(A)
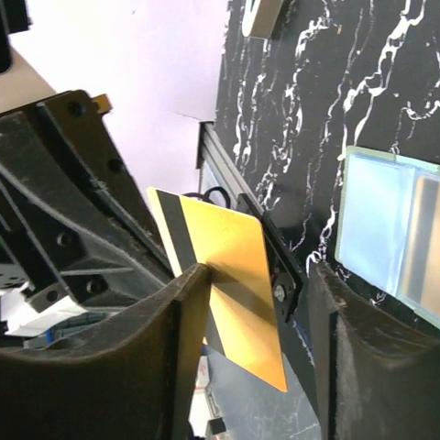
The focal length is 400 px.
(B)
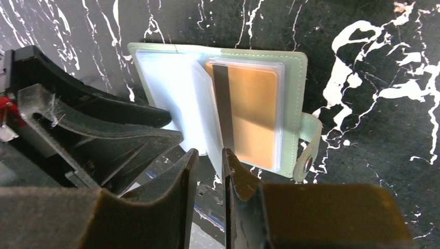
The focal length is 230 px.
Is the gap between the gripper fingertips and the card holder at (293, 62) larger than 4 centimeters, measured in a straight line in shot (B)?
yes

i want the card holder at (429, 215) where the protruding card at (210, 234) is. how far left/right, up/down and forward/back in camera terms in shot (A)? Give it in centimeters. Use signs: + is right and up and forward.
-12.1, -0.9, -12.0

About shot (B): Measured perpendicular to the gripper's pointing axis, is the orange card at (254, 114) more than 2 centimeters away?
yes

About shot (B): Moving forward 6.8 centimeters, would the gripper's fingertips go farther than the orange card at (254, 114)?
yes

